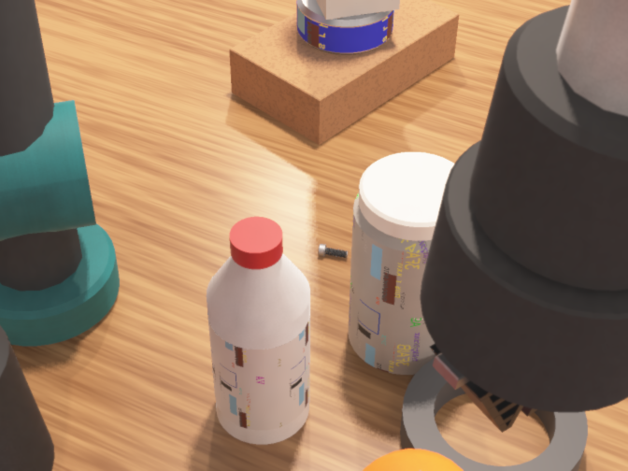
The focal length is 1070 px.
* **foreground pick, the spot at (70, 223) vs the box located at (336, 80):** The spot at (70, 223)
* **further back: the bolt located at (331, 251) or the spot at (495, 461):** The bolt located at (331, 251)
* **the spot at (495, 461) ↔ the bolt located at (331, 251) distance:** 20.9 centimeters
* **measured distance the can located at (343, 30) to the box located at (336, 80):** 4.4 centimeters
* **line length the spot at (288, 1) to the bottle located at (260, 336):** 54.9 centimeters
* **lens-to-bottle located at (260, 336) distance:** 61.4 centimeters
* **farthest of the spot at (269, 264) and the can located at (343, 30):** The can located at (343, 30)
* **farther item, the spot at (288, 1) vs the spot at (297, 181):** The spot at (288, 1)
